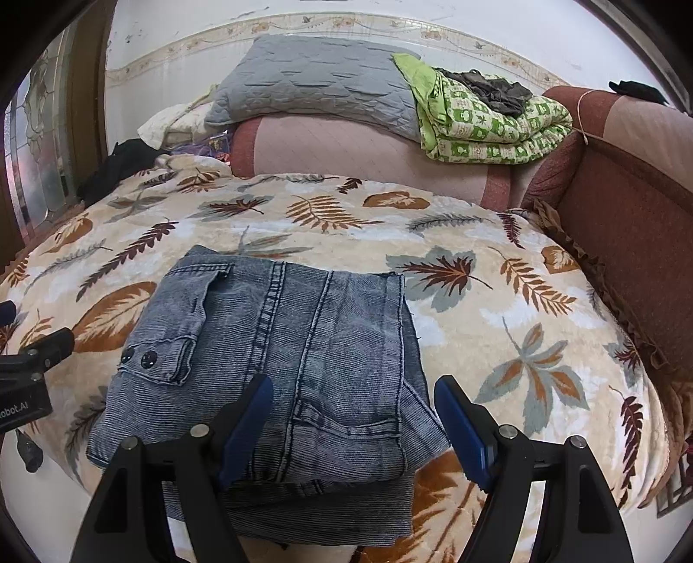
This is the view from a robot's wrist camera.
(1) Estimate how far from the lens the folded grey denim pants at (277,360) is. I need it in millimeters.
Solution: roughly 165 millimeters
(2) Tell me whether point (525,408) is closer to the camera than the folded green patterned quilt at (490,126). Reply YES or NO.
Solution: YES
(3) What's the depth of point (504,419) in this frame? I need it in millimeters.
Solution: roughly 186 millimeters
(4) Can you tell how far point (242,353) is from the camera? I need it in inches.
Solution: roughly 6.1 inches
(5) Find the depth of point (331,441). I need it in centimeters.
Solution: roughly 13.2 centimeters
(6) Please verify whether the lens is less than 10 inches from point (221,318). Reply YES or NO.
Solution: YES
